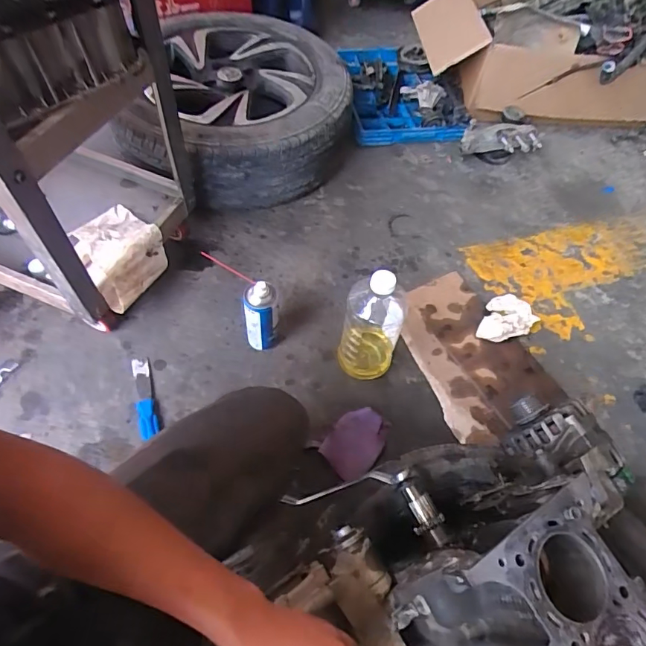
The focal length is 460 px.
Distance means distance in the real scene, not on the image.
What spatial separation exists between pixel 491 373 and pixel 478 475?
0.996 ft

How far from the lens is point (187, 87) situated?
116.9 centimetres

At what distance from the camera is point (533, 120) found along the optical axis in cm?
138.1

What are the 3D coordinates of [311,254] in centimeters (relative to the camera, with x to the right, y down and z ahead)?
(-2.9, -17.2, 115.3)

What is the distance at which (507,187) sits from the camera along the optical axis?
1.308 m

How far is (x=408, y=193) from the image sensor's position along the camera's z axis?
1281 mm

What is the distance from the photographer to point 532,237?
3.945 feet

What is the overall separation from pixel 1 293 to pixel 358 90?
45.13 inches

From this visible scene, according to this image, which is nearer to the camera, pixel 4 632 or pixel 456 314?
pixel 4 632

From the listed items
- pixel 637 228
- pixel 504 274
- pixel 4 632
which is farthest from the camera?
pixel 637 228

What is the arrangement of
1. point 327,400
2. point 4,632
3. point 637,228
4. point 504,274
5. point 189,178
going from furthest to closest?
point 637,228, point 504,274, point 189,178, point 327,400, point 4,632

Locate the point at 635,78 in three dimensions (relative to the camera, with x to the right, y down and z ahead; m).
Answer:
(0.899, -0.704, 1.313)

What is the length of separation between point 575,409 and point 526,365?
407mm

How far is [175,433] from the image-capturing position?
579 millimetres

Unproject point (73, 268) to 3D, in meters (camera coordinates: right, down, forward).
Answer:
(-0.419, -0.092, 0.766)

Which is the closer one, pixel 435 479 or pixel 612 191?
pixel 435 479

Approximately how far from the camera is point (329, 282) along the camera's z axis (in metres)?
1.095

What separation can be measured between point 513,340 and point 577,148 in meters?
0.777

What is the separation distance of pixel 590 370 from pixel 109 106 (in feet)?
3.477

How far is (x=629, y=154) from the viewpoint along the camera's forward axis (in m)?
1.426

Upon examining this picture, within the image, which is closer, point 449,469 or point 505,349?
point 449,469

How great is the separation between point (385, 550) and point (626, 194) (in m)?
1.299

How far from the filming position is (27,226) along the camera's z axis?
0.655 metres
